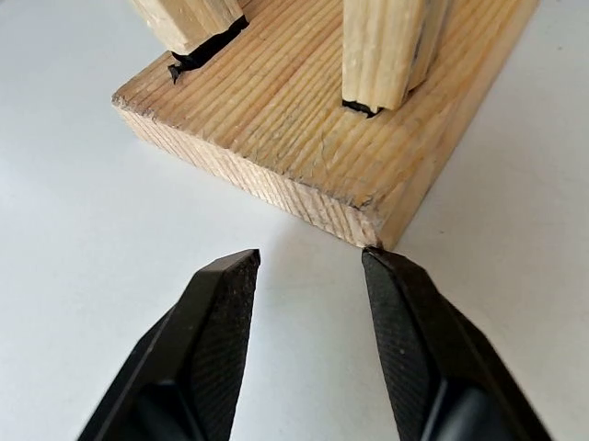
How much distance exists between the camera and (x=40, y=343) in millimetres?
116

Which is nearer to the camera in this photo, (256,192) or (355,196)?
(355,196)

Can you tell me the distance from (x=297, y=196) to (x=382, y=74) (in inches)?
1.92

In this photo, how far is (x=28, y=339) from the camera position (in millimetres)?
118

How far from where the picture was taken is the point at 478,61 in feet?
0.359

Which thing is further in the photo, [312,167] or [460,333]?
[312,167]

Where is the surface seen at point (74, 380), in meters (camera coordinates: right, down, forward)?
(-0.089, 0.056, 0.108)

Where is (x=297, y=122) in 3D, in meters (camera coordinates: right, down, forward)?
(-0.002, -0.045, 0.110)

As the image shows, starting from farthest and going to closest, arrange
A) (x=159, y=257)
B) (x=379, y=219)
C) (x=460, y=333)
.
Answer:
(x=159, y=257) → (x=379, y=219) → (x=460, y=333)

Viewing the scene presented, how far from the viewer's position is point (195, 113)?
0.123m

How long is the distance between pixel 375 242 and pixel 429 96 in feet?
0.191

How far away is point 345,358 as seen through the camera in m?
0.094

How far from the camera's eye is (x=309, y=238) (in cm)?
11.5

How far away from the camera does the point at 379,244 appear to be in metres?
0.097

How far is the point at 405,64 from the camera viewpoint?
0.087 meters

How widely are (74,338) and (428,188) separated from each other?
0.518ft

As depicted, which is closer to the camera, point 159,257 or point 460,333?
point 460,333

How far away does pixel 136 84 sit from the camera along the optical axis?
0.142 metres

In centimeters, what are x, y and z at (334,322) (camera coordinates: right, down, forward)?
(1.1, 3.1, 10.0)

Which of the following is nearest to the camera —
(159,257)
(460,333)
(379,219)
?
(460,333)

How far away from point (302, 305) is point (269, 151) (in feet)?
0.196

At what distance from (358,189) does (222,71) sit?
0.095 meters

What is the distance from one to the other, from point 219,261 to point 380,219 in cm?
5.2
